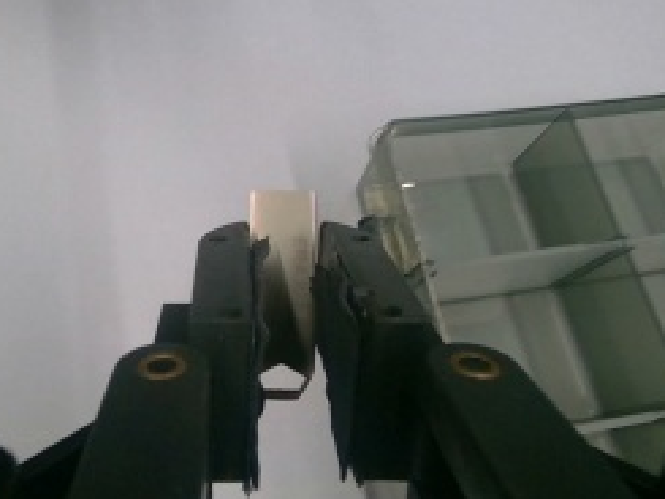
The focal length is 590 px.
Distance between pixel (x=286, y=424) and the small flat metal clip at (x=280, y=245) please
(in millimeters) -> about 105 mm
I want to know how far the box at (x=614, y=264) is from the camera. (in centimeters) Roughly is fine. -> about 19 cm
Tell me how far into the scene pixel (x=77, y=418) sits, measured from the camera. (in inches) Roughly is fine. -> about 7 in
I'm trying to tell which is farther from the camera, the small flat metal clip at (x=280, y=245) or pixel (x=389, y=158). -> pixel (x=389, y=158)
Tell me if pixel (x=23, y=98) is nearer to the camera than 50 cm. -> yes
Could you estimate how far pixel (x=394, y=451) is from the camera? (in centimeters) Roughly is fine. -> about 8 cm
